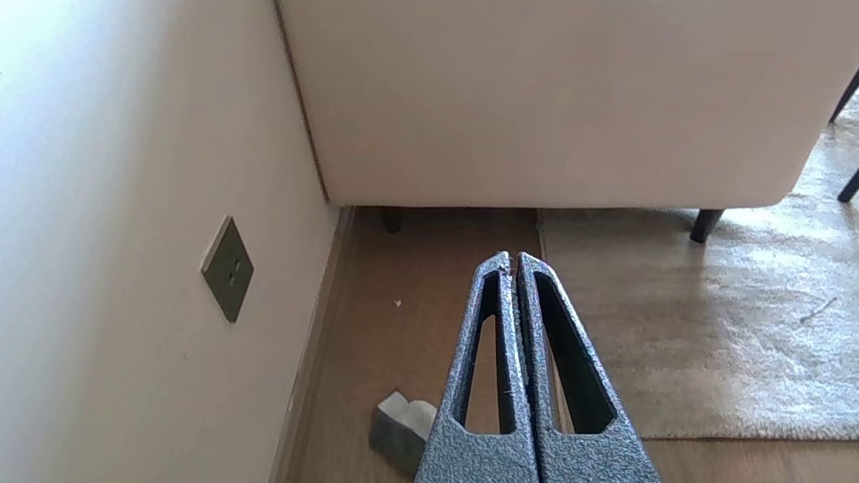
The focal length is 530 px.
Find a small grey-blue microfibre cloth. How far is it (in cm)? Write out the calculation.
Position in the image: (403, 426)
Endpoints: (388, 462), (408, 400)
Apparent span = sqrt((408 - 388)**2 + (462 - 400)**2) = 65 px
True span ~ 10.1 cm
Distance from the camera = focal length * true span / apparent span = 530 * 10.1 / 65 = 82.4 cm
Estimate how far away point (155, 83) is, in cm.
42.8
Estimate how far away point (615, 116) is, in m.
0.820
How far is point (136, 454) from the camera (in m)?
0.407
